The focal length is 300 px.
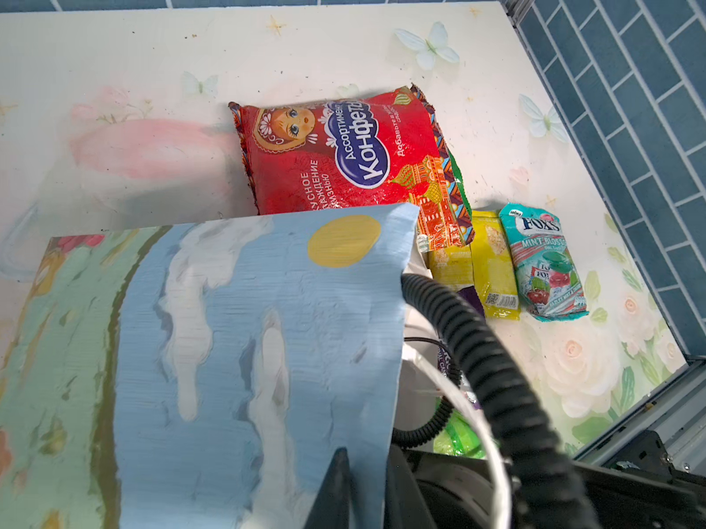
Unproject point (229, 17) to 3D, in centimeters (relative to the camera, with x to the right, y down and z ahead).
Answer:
(-16.6, -31.3, 43.3)

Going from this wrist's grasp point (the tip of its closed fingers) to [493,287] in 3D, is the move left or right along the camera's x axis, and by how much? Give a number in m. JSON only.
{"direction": "right", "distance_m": 0.176}

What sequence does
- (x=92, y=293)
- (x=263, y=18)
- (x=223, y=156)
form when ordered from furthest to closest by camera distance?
(x=263, y=18) → (x=223, y=156) → (x=92, y=293)

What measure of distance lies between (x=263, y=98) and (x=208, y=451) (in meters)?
0.41

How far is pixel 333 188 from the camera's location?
30.4 centimetres

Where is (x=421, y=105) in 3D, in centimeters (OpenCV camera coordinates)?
(8.3, -17.8, 36.6)

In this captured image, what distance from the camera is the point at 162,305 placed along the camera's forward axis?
0.13 meters

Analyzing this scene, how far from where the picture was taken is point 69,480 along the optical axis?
0.380 ft

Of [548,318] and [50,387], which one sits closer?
[50,387]

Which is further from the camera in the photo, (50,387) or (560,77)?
(560,77)

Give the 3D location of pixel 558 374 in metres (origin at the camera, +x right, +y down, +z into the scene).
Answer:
(0.288, 0.145, 0.391)

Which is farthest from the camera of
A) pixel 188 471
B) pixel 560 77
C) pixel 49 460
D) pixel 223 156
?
pixel 560 77

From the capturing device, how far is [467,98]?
50.3 cm

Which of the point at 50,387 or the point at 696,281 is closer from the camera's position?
the point at 50,387

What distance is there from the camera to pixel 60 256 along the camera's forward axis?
18.0 cm

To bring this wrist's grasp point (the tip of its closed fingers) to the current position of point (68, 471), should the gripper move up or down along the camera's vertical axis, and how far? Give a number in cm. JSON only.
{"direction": "down", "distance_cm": 2.0}

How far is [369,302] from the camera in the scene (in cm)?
10.0

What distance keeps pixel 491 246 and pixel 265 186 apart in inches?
11.36

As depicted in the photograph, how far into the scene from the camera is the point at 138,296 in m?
0.14

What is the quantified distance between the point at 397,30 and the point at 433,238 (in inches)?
14.90

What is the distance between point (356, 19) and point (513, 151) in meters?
0.32

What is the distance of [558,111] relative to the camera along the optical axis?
59.8 cm

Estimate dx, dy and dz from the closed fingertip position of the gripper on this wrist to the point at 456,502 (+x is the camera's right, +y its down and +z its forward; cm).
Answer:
(3.9, 3.8, 2.5)

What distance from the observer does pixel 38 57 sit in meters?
0.36

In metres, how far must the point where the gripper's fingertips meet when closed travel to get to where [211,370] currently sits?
0.06

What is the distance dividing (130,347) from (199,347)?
0.04 meters

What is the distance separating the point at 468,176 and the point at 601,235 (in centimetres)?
26.5
